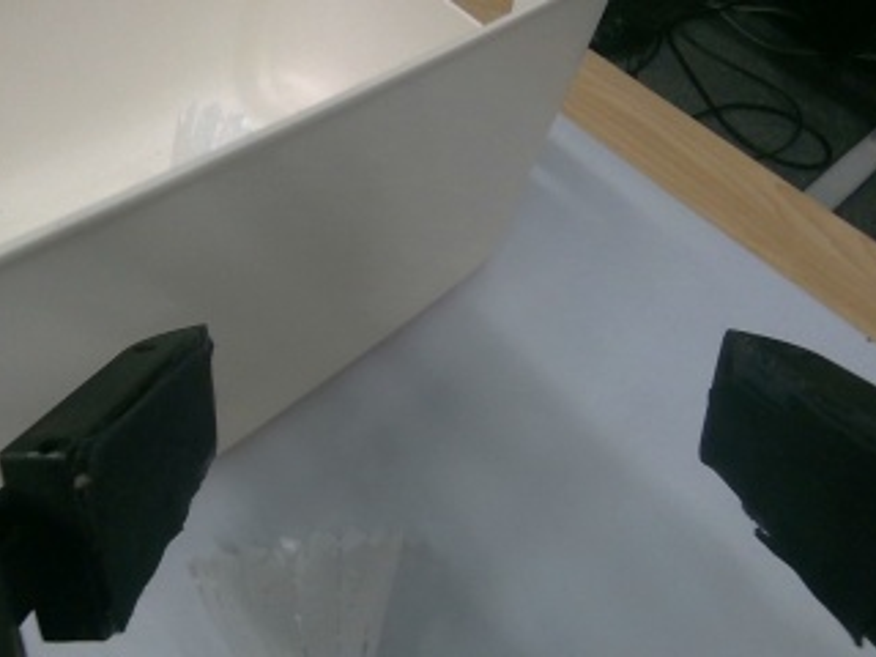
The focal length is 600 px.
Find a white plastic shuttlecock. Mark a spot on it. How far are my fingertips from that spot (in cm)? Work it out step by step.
Where the fingertips would meet: at (445, 361), depth ≈ 11.2 cm
White plastic shuttlecock: at (212, 124), depth ≈ 29.9 cm
Forward = object depth - fingertip depth = 29.9 - 11.2 = 18.7 cm
Right of the fingertips ≈ -10.3 cm
Down from the fingertips ≈ -10.8 cm
Distance = sqrt(forward^2 + right^2 + down^2) = sqrt(18.7^2 + (-10.3)^2 + (-10.8)^2) = 23.9 cm
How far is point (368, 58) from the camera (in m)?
0.280
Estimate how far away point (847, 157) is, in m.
1.308
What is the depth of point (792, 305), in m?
0.290
